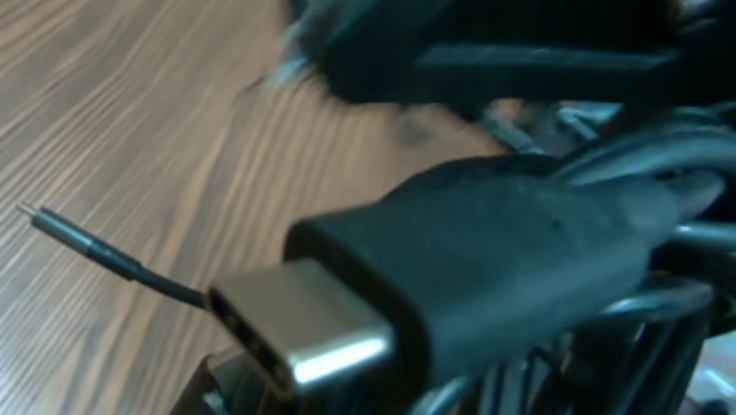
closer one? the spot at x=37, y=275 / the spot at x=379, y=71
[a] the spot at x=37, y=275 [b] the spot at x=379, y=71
b
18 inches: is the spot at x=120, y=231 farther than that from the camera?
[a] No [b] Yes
a
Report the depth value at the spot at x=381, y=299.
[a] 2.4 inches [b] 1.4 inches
a
